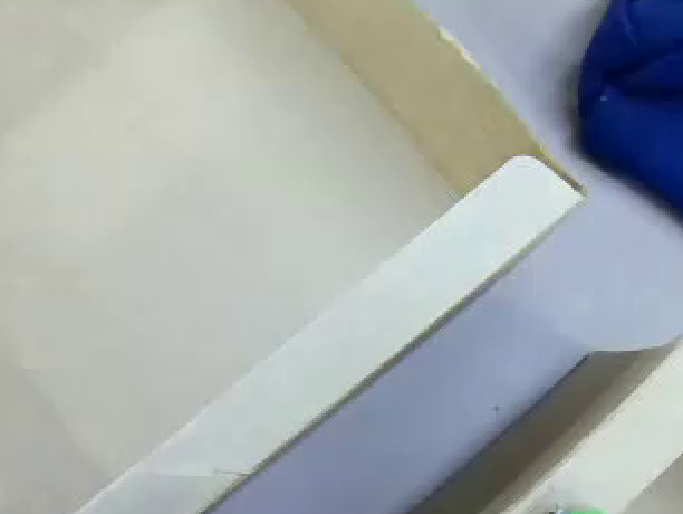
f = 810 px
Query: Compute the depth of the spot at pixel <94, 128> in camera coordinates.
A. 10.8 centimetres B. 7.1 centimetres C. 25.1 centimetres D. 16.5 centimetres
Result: C. 25.1 centimetres
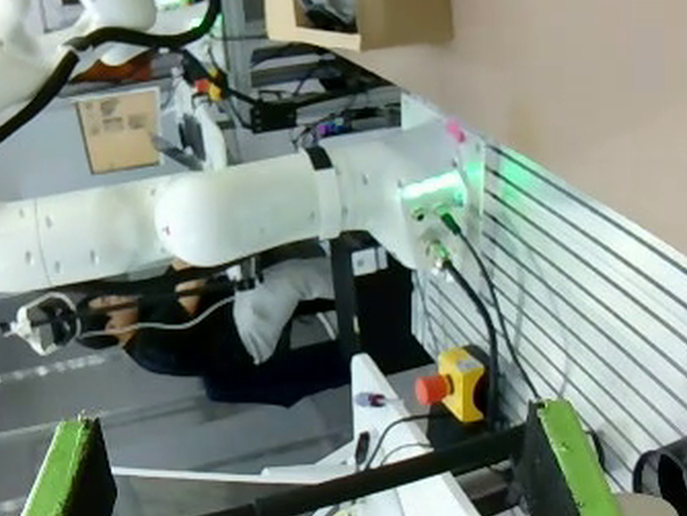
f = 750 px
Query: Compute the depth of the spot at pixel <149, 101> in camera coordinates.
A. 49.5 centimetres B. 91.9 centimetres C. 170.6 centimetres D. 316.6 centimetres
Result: D. 316.6 centimetres
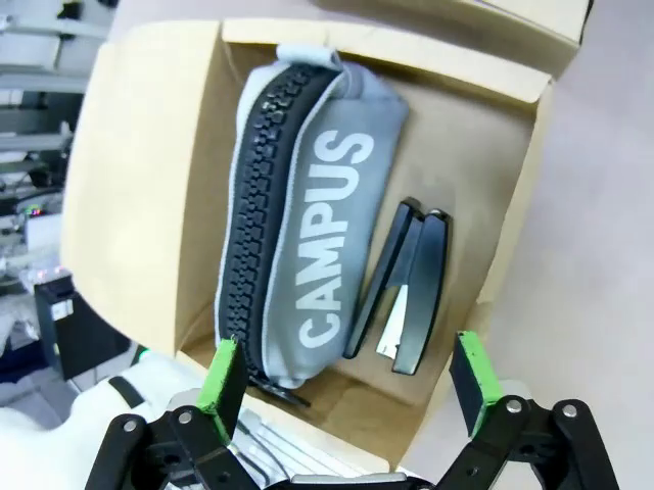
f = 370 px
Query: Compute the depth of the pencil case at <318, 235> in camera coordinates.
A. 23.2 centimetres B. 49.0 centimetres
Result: A. 23.2 centimetres
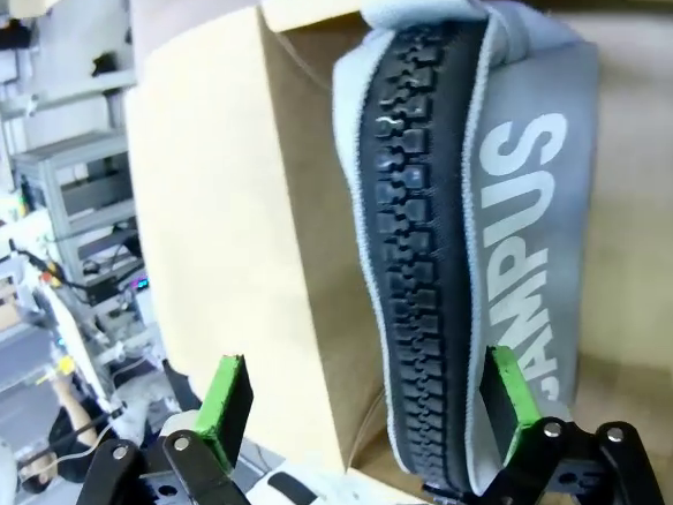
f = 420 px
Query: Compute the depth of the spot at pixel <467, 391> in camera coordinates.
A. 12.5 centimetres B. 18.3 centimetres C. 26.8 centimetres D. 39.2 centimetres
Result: A. 12.5 centimetres
